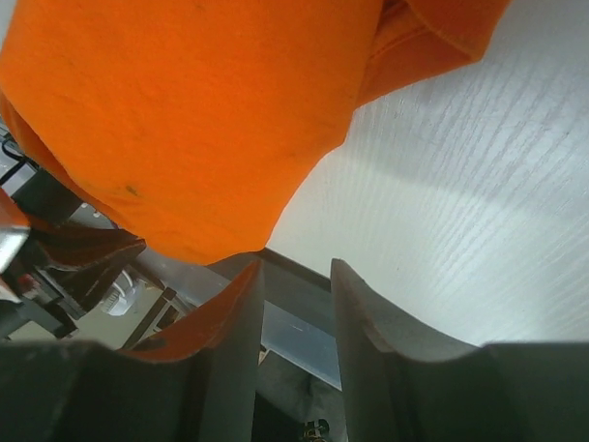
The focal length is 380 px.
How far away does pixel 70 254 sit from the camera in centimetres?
28.4

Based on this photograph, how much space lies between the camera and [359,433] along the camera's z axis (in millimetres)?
89

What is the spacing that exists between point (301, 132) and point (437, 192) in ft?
0.213

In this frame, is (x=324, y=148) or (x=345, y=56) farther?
(x=324, y=148)

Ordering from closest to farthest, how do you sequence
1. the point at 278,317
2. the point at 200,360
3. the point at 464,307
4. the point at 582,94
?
the point at 200,360 < the point at 582,94 < the point at 464,307 < the point at 278,317

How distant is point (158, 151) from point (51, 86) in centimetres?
5.2

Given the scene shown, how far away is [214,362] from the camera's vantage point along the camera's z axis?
69mm

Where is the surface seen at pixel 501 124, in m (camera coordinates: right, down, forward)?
(0.068, -0.032, 0.122)

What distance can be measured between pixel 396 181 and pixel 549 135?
0.217 ft

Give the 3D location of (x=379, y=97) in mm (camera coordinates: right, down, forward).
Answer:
(30, -44, 134)

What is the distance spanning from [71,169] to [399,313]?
0.205 m

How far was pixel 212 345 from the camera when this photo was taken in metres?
0.072

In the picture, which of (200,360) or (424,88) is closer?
(200,360)

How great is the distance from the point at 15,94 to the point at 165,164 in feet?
0.228

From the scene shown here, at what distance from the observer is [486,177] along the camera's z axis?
0.142 meters

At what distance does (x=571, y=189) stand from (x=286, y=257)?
0.232 m

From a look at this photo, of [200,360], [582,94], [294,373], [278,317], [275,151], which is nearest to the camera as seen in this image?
[200,360]

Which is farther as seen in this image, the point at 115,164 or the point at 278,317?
the point at 278,317

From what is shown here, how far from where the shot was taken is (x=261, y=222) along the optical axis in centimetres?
25.9

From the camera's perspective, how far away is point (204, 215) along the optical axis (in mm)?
253

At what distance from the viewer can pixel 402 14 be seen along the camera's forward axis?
0.348 feet

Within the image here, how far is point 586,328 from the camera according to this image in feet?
0.593

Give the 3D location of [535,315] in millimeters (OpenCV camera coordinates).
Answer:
(127, 50, 196)
